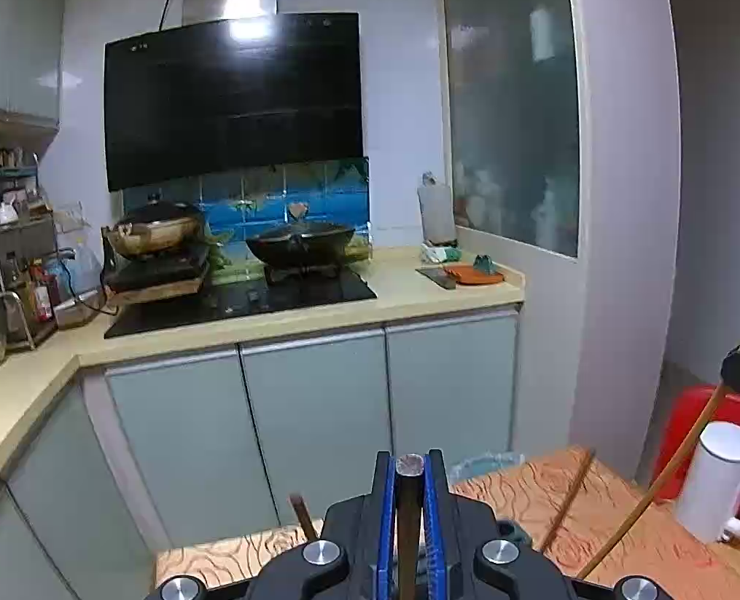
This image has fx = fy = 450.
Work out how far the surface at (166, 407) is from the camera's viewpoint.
104.8 cm
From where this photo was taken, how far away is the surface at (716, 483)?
59.9 cm
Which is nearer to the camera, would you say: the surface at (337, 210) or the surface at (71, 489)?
the surface at (71, 489)
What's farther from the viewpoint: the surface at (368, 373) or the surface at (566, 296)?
the surface at (368, 373)
